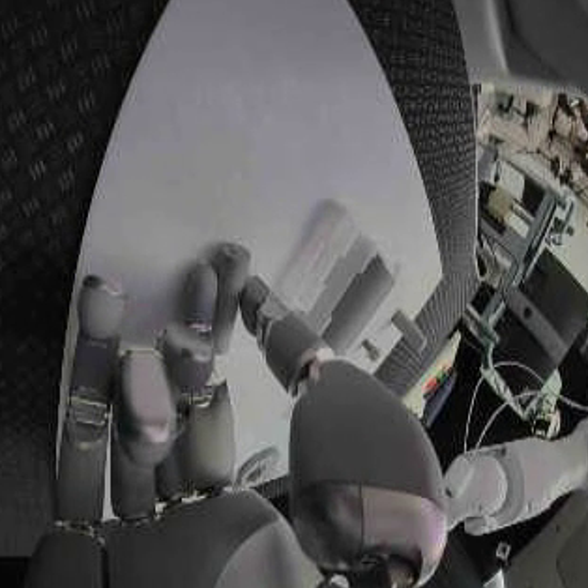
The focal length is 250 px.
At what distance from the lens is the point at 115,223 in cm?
8.1

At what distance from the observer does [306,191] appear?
13.2cm

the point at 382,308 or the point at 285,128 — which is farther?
the point at 382,308

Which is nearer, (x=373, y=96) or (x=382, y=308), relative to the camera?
(x=373, y=96)

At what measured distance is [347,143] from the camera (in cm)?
13.3

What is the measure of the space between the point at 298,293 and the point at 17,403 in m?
0.178

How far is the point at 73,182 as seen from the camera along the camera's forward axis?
0.068 m

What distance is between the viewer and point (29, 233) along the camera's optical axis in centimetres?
6.1

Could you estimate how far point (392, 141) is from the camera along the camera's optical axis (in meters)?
0.152

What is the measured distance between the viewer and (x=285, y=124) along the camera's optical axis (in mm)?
108

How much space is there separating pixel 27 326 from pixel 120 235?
6.1 cm

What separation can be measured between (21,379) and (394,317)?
318 mm

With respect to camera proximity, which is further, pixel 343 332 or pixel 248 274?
pixel 343 332

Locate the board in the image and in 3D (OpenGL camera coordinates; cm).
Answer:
[263,126], at (-1.1, 5.8, -10.2)

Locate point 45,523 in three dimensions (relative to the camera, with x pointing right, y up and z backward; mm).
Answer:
(-245, -182, -121)

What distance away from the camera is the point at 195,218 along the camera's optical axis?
0.103m

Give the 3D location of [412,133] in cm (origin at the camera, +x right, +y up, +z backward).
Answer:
(8.9, 9.3, -16.7)
